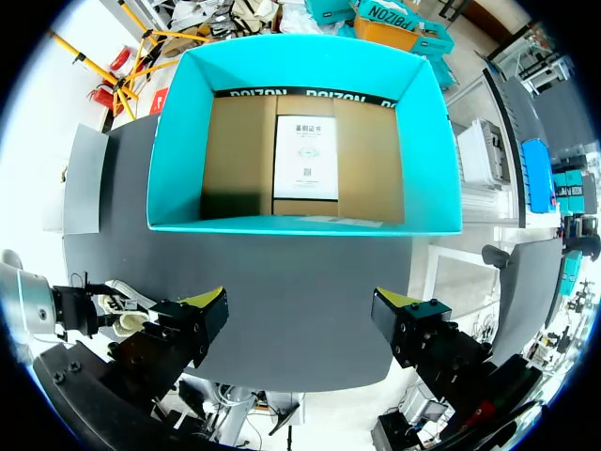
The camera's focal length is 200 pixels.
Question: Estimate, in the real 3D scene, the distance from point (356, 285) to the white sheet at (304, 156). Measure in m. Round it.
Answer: 0.26

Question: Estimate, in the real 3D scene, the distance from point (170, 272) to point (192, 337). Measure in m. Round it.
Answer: 0.37

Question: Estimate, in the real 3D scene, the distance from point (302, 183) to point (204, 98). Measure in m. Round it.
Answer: 0.26

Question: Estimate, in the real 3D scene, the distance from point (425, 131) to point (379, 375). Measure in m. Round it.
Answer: 0.55

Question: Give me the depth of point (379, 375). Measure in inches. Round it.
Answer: 14

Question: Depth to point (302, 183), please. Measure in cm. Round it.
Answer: 35

